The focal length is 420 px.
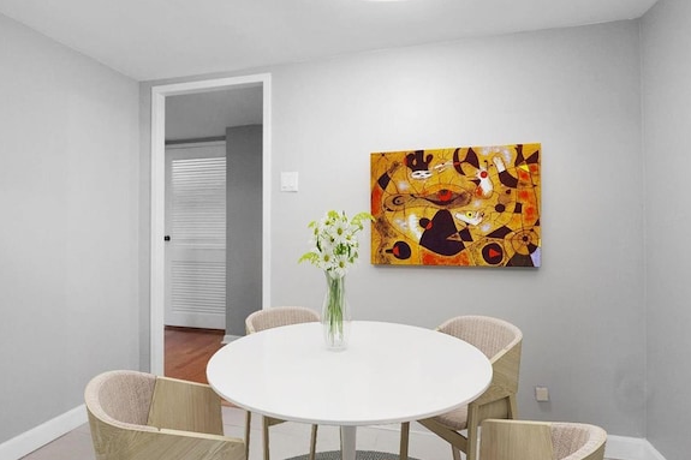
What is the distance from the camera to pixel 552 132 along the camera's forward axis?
2492 mm

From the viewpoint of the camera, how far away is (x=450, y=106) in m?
2.65

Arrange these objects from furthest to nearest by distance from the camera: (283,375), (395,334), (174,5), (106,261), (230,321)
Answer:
1. (230,321)
2. (106,261)
3. (174,5)
4. (395,334)
5. (283,375)

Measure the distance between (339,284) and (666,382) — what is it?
1.86m

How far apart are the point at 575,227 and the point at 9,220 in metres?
3.21

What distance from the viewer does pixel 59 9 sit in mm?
2277

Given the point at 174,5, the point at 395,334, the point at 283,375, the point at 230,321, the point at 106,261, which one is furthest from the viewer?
the point at 230,321

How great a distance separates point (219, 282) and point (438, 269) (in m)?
3.47

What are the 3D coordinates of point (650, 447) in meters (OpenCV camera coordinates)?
(1.67, 1.19, 2.30)

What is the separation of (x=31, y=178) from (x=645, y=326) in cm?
364

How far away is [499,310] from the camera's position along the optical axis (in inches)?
101

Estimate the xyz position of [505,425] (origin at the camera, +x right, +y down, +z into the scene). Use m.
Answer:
(0.44, 0.54, 1.16)

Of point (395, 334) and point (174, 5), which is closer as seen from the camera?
point (395, 334)

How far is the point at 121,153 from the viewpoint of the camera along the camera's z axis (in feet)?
10.3

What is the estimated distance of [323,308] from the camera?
62.8 inches

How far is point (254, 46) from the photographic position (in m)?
2.72

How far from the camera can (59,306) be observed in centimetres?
263

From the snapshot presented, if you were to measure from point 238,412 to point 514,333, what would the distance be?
2124 mm

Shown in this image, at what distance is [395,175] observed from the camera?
2.67 metres

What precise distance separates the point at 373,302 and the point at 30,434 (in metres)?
2.17

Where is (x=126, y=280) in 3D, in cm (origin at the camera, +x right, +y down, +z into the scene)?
(-167, 38, 317)

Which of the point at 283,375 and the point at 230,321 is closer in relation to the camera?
the point at 283,375
